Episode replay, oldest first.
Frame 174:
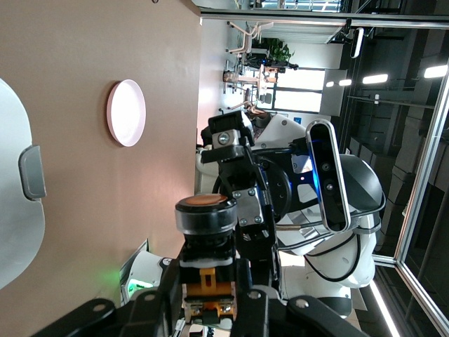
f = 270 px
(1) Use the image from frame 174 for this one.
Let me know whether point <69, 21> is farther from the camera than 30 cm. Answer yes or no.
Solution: yes
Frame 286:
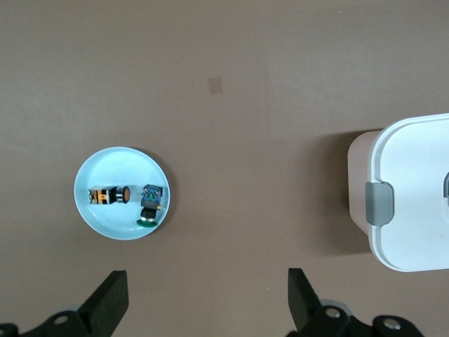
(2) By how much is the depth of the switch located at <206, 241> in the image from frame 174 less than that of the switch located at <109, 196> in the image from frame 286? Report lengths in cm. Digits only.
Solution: 36.4
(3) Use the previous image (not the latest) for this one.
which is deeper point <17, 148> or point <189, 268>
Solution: point <17, 148>
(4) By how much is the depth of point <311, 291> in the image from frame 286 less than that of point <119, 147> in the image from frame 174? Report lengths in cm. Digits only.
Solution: 65.2
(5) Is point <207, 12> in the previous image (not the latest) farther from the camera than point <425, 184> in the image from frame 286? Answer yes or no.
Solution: yes
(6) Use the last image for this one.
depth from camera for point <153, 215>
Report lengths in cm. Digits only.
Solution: 52.6
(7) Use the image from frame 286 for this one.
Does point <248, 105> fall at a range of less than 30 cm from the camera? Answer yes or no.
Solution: no
